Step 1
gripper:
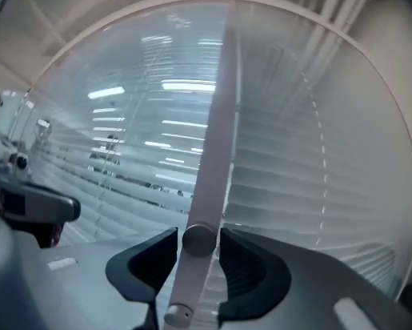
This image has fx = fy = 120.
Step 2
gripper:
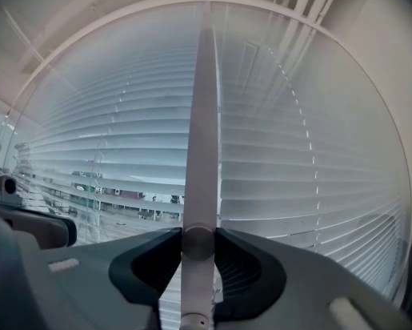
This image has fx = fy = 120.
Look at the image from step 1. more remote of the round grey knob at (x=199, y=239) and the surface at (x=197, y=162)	The surface at (x=197, y=162).
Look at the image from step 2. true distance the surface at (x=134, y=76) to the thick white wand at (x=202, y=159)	25.9 centimetres.
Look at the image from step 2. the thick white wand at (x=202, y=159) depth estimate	11.2 centimetres.
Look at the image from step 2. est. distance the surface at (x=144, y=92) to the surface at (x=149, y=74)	5.5 centimetres.
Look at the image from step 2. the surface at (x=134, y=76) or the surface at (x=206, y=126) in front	The surface at (x=206, y=126).
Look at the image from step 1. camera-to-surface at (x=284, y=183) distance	14.5 centimetres.
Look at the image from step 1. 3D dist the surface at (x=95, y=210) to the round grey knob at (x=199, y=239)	18.6 centimetres.
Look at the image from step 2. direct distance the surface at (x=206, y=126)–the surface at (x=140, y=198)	12.5 centimetres.
